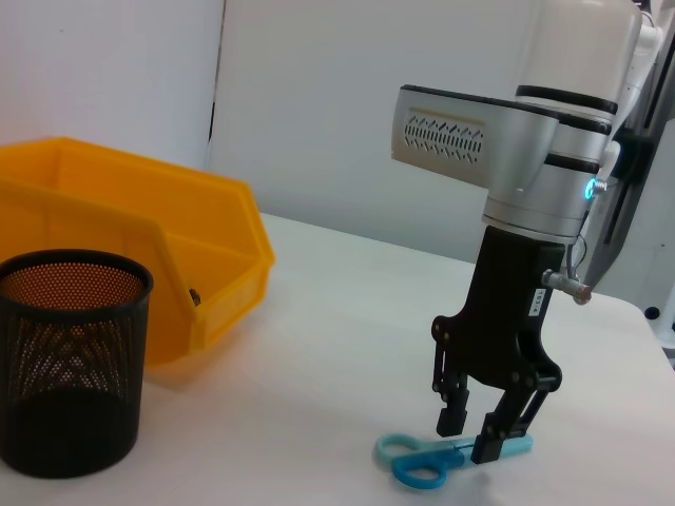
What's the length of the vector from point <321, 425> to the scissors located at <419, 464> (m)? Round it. 0.07m or so.
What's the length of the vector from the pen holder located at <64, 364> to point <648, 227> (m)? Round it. 1.87m or so.
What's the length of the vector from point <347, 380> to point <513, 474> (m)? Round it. 0.14m or so.
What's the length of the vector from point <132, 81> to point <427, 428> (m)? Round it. 0.46m or so.
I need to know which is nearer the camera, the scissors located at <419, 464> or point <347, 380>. Pretty sure it's the scissors located at <419, 464>.
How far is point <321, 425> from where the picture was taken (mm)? The depth is 442mm.
